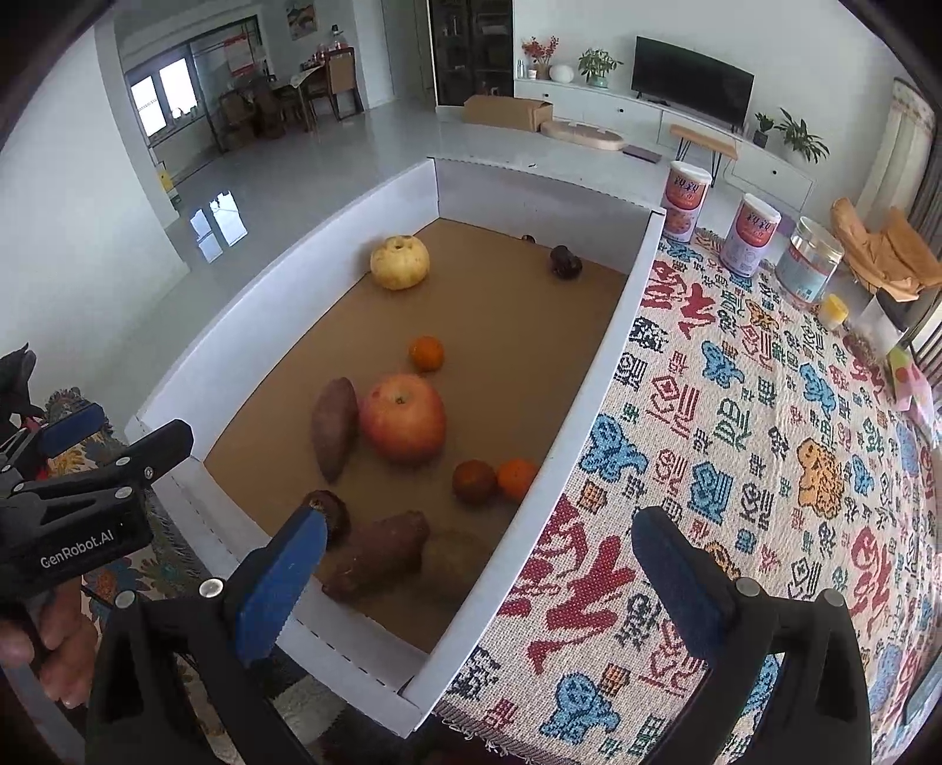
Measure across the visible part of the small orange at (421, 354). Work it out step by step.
Real size ≈ 3.3 cm
Endpoints: (408, 354), (444, 354)
Size in pixels = 444 - 408 = 36 px
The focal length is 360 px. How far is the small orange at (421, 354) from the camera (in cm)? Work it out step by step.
Distance = focal length × real size / size in pixels = 360 × 3.3 / 36 = 33.0 cm
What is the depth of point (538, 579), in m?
0.235
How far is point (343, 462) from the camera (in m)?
0.277
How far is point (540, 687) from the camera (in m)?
0.192
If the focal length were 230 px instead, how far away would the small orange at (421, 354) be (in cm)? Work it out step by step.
Distance = focal length × real size / size in pixels = 230 × 3.3 / 36 = 21.1 cm
